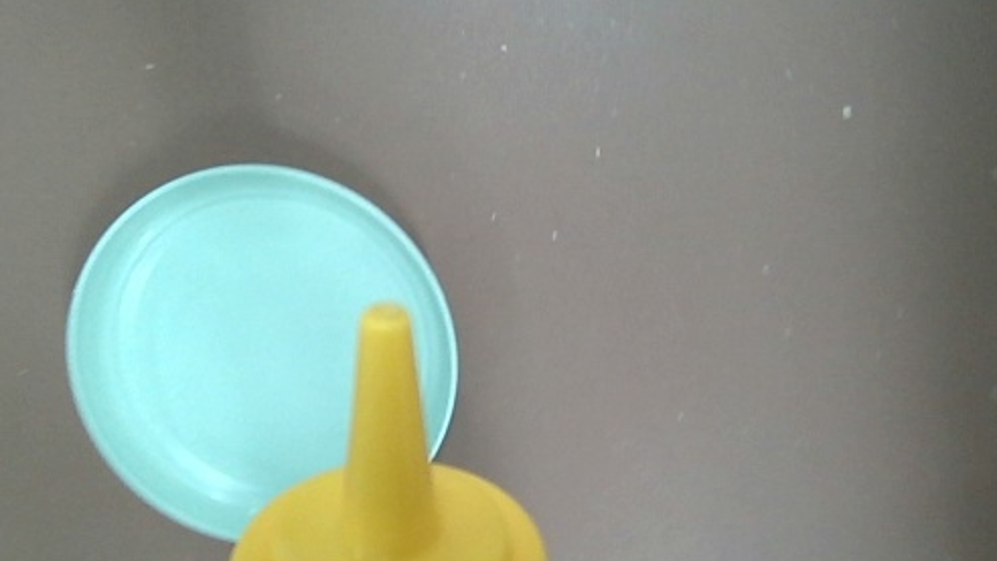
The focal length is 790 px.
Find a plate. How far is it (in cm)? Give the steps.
Location: (223, 294)
Edges: (79, 413), (427, 264)
Apparent span = √((427 − 79)² + (413 − 264)²) = 379 px
Actual span ≈ 19.9 cm
Distance = focal length × actual span ÷ apparent span = 790 × 19.9 ÷ 379 = 41.5 cm
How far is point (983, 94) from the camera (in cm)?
38.9
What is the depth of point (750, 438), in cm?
43.4
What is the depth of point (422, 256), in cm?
38.6
